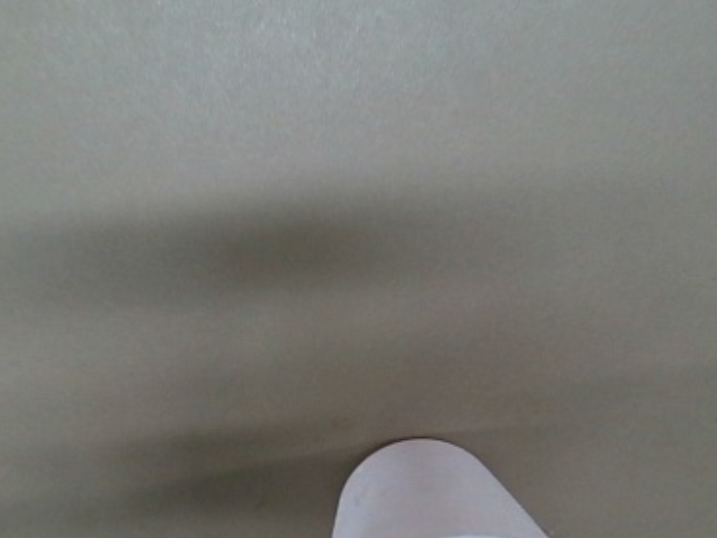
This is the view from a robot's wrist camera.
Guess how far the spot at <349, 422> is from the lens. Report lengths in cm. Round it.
approx. 26 centimeters
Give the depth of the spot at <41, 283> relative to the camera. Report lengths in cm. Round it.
approx. 24 centimeters
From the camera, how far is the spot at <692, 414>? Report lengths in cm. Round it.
approx. 27 centimeters
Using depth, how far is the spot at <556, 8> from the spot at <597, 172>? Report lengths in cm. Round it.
approx. 5 centimeters
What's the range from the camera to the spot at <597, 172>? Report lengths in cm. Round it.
approx. 25 centimeters
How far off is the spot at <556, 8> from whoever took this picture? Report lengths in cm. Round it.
approx. 23 centimeters
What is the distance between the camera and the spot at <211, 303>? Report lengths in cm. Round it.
approx. 24 centimeters
